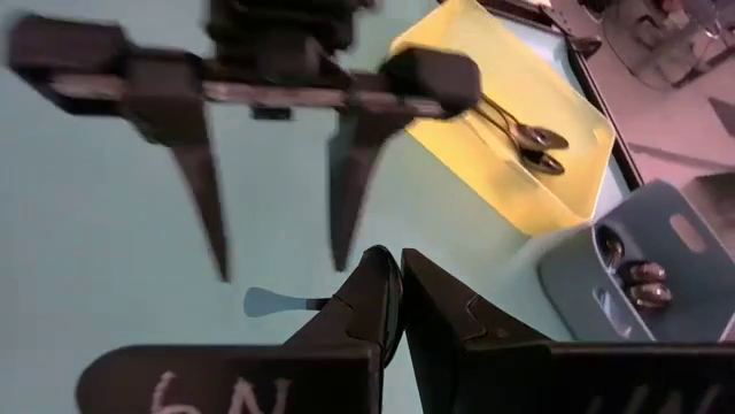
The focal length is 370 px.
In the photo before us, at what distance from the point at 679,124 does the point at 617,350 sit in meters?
3.512

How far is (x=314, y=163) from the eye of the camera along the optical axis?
1.096 ft

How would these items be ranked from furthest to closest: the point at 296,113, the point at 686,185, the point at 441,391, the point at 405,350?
the point at 686,185, the point at 296,113, the point at 405,350, the point at 441,391

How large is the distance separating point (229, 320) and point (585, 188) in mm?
372

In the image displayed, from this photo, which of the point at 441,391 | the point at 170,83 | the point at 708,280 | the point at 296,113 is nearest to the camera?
the point at 441,391

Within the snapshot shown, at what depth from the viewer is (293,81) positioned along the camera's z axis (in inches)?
6.25

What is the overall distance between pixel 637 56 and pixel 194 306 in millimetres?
3606

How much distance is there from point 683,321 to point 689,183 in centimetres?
266.0

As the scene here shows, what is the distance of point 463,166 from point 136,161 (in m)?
0.293

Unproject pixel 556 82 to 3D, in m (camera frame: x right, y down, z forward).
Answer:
(0.231, -0.148, 0.452)

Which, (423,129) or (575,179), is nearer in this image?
(423,129)

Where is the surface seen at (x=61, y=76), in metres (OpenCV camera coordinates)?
(-0.109, -0.045, 0.132)

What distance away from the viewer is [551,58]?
593mm

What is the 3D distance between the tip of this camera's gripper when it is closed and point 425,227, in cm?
24.8

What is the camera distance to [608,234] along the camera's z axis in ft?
1.463

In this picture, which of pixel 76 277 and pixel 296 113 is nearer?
pixel 76 277

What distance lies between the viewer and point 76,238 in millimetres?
236

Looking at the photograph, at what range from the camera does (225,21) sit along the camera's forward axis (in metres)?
0.141

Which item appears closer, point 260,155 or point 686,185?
point 260,155

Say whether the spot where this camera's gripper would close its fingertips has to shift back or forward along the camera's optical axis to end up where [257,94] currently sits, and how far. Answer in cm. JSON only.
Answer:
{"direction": "forward", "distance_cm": 5.2}

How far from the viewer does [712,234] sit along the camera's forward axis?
1.332ft

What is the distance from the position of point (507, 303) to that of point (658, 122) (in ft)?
9.754

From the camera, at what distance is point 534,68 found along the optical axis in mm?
457

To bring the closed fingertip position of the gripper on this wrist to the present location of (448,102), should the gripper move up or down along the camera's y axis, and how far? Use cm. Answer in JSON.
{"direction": "up", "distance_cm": 6.5}

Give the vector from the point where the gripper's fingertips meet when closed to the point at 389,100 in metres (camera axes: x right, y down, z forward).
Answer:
(-0.001, -0.064, 0.055)

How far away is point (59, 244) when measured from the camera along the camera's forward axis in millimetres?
232

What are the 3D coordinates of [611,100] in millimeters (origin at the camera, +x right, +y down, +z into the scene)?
(1594, -673, 2410)
